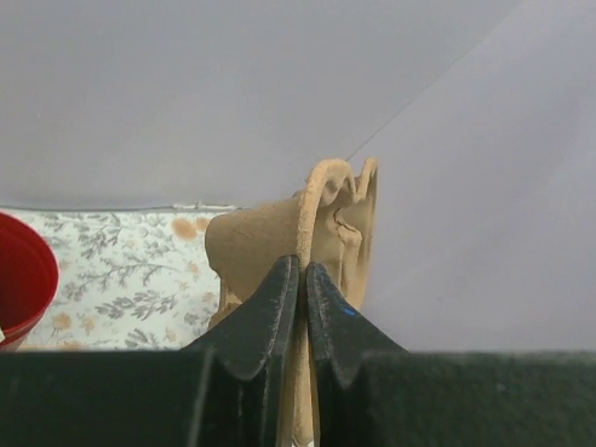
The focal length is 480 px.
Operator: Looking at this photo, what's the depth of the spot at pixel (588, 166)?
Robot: Roughly 63.2 cm from the viewpoint.
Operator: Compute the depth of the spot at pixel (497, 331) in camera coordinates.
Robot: About 70.9 cm.
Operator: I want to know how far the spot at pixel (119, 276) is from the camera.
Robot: Estimated at 58.5 cm.
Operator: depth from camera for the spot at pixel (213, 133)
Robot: The depth is 63.7 cm.
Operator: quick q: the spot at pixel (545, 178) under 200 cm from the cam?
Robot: Yes
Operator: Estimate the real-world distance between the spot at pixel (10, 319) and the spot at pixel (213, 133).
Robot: The distance is about 33.2 cm.
